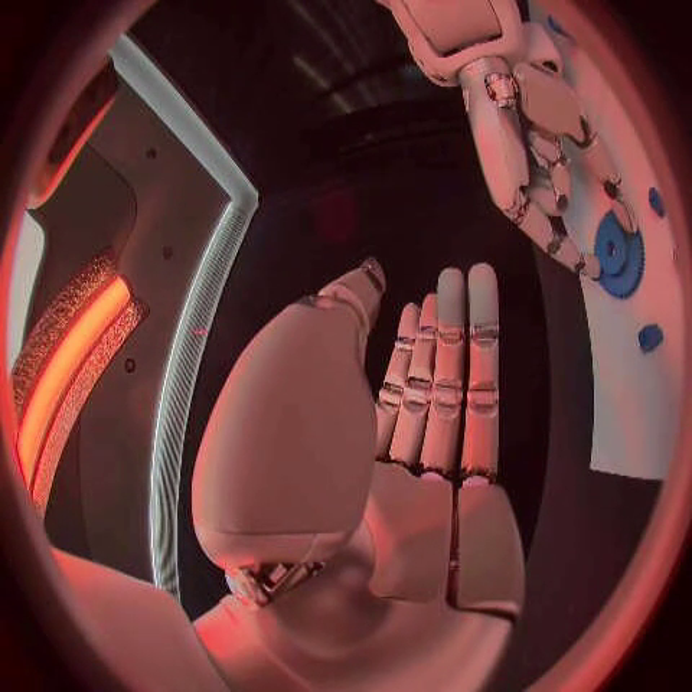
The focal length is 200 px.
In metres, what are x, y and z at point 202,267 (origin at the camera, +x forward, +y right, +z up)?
(1.163, -1.087, 0.468)

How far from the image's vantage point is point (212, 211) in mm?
1207

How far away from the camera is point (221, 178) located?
1.216 m

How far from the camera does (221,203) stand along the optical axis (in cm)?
126.2

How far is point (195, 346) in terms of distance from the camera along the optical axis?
1.090 meters

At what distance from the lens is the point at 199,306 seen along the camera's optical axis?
113.5cm

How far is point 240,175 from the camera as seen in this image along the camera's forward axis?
1352 mm

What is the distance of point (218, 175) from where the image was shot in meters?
1.185

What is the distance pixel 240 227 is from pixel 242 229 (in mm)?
33

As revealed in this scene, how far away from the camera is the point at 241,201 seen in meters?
1.415

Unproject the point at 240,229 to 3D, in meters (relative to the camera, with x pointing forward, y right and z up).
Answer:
(1.379, -0.914, 0.781)

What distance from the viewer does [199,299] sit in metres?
1.139

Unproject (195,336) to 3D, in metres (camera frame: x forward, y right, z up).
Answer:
(1.098, -1.058, 0.052)
